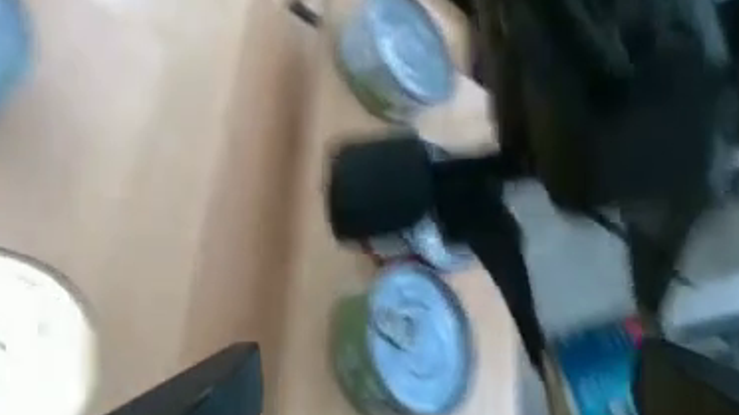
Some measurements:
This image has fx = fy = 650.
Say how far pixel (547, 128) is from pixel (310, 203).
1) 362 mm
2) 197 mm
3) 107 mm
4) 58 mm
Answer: 2
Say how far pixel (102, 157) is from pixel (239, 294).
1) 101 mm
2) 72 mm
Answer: 1
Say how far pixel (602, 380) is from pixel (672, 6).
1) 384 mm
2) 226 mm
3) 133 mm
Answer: 3
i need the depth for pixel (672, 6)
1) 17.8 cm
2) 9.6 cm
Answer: 1
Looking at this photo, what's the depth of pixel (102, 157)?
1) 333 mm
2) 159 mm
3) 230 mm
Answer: 1
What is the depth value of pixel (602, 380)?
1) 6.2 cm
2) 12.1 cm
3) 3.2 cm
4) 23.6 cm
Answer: 4
